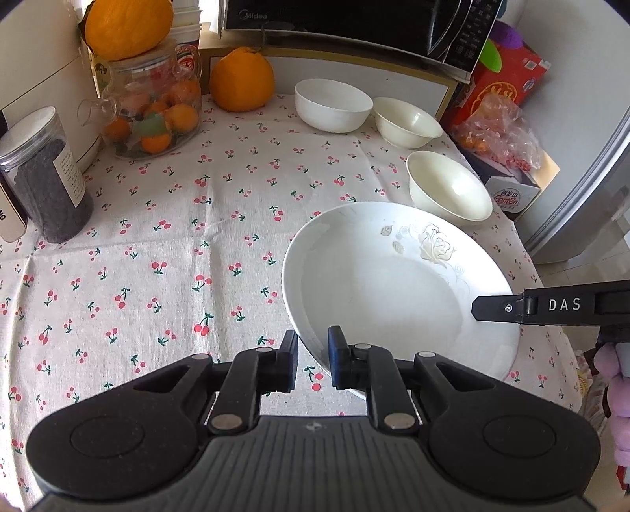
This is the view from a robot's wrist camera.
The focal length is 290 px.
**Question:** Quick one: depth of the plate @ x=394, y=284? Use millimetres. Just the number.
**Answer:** 219

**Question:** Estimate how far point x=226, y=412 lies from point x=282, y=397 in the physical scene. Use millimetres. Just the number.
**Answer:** 137

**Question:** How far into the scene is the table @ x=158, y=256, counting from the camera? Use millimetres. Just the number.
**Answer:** 227

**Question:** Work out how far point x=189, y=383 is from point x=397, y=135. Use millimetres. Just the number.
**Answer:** 398

